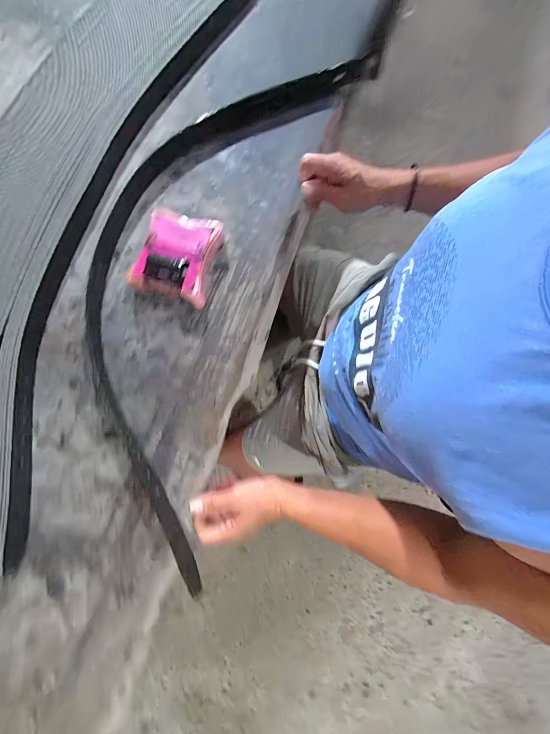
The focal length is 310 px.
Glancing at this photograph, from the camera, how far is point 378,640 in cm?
108.6

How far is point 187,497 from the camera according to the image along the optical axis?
0.401 metres

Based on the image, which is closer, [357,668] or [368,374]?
[368,374]

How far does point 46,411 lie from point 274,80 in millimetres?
866

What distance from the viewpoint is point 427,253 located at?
0.889 ft

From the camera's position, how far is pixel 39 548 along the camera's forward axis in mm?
373

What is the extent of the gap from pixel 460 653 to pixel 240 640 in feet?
2.493

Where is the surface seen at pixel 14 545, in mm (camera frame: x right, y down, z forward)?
(-310, 212, 369)

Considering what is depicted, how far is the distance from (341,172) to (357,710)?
1.540 metres

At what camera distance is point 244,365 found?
0.443 m

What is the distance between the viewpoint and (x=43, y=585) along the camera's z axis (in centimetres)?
36.1

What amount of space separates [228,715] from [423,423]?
4.561ft

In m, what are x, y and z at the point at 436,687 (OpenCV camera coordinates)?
(0.545, 1.077, 1.044)

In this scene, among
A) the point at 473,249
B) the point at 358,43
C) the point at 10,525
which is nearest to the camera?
the point at 473,249

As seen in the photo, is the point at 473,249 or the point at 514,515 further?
the point at 473,249

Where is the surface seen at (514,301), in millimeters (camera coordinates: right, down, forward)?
(146, -40, 190)

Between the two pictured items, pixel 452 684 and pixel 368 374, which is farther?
pixel 452 684

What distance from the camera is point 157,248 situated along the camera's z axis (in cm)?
42.5

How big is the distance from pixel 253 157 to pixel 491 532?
1.867 ft

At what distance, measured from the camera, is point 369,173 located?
1.288 feet

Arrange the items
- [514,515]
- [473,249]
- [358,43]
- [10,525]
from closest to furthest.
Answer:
[514,515] < [473,249] < [10,525] < [358,43]

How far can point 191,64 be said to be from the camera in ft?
1.723

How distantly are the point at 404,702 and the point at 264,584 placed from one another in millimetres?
593
